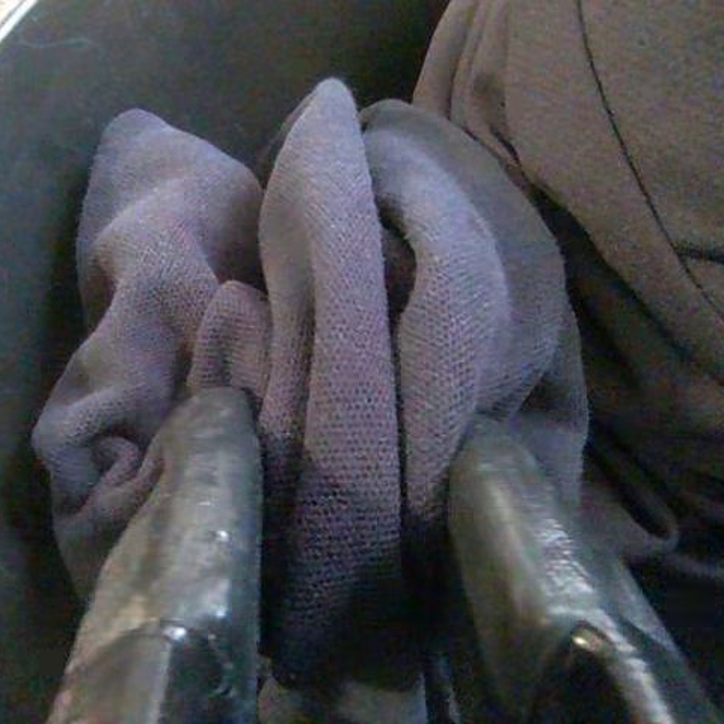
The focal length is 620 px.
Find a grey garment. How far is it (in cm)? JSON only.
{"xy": [379, 294], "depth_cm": 8.4}
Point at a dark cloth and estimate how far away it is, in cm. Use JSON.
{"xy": [617, 109], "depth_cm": 11.0}
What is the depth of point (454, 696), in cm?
7.4
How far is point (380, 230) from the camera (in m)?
0.09
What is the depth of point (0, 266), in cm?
12.5
